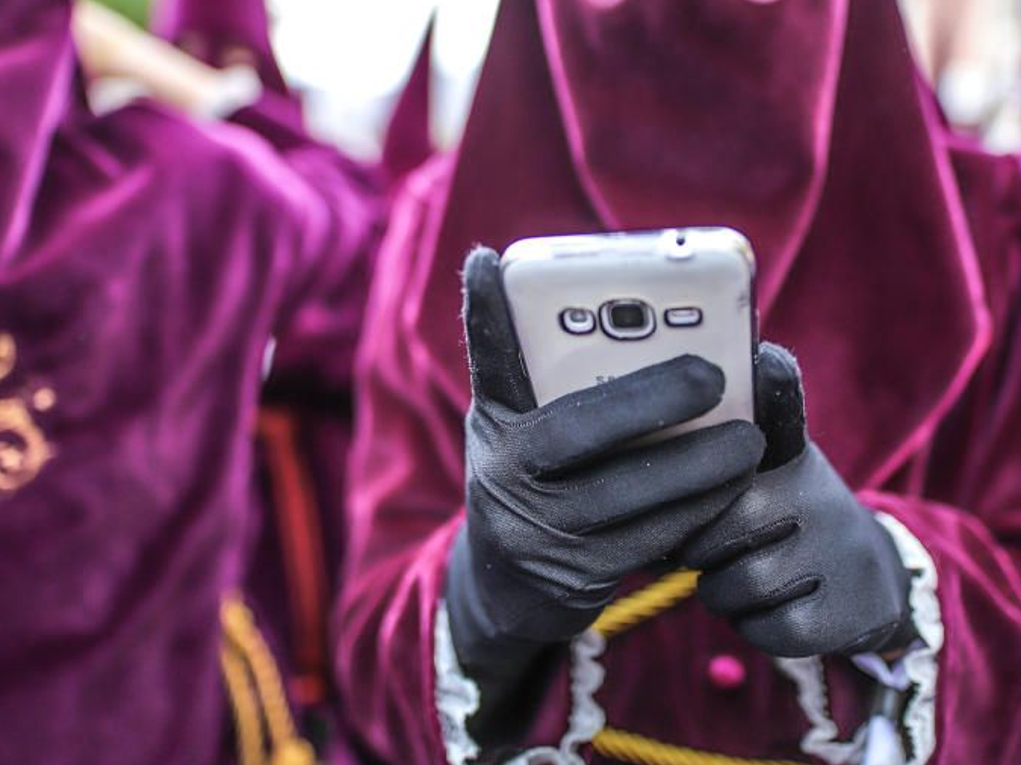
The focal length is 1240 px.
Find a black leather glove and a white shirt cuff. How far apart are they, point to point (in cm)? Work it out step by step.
Black leather glove: pixel (572, 489), depth ≈ 39.3 cm
White shirt cuff: pixel (894, 676), depth ≈ 45.6 cm
Gap in the image plane ≈ 14.1 cm
Depth gap = 45.6 − 39.3 = 6.3 cm
Distance = √(gap in the image plane² + depth gap²) = √(14.1² + 6.3²) = 15.4 cm
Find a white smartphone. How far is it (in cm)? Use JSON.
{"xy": [634, 309], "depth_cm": 36.9}
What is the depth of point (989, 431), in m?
0.536
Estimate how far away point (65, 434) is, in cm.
66.9
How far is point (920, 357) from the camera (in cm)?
49.1
